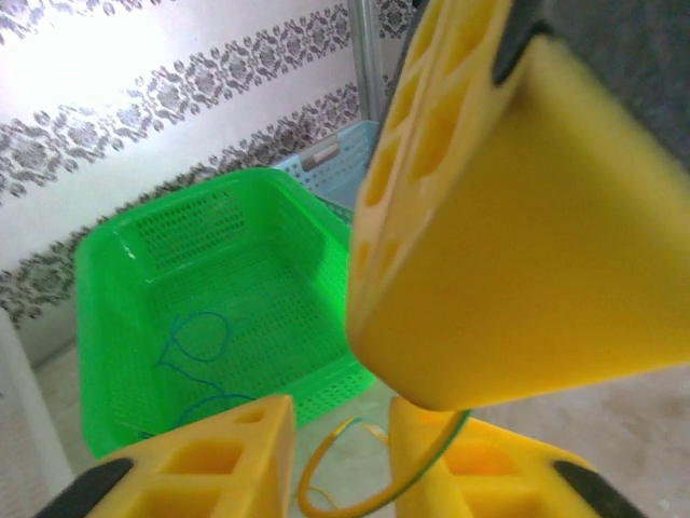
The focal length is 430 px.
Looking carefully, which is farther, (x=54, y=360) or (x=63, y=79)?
(x=54, y=360)

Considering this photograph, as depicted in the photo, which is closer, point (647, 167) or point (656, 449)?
point (647, 167)

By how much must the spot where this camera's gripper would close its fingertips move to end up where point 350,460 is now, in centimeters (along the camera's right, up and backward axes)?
(1.0, -12.7, -25.1)

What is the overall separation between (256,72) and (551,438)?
60.0cm

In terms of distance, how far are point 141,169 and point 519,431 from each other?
1.700 ft

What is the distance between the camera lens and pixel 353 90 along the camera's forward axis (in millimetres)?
817

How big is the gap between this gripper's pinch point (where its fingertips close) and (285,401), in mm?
15

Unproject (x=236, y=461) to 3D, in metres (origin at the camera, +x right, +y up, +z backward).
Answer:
(-0.017, -0.033, -0.071)

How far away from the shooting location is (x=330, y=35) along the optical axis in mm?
728

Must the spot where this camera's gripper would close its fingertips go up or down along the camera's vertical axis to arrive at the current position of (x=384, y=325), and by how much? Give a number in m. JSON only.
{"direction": "up", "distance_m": 0.027}

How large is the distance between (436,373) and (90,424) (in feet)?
1.06

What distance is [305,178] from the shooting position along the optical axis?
2.138ft

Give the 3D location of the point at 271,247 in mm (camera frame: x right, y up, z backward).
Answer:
(-92, 21, -587)

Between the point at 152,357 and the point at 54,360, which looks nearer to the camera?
the point at 152,357

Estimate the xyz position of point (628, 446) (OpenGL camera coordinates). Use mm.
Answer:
(221, -140, -319)

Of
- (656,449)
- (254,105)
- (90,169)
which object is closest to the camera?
(656,449)

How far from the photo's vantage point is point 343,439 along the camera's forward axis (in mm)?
360

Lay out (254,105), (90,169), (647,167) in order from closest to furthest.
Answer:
1. (647,167)
2. (90,169)
3. (254,105)

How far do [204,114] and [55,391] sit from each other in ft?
1.28

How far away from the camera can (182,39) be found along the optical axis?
1.762 ft

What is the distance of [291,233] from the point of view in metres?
0.55

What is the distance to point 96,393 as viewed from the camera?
31.6 centimetres

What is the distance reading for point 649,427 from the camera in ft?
1.07

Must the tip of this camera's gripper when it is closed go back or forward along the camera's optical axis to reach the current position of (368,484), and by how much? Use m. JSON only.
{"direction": "forward", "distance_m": 0.234}

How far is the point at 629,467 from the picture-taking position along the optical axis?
0.31 metres

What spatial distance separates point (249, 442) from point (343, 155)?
25.57 inches

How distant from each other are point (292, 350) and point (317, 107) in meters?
0.48
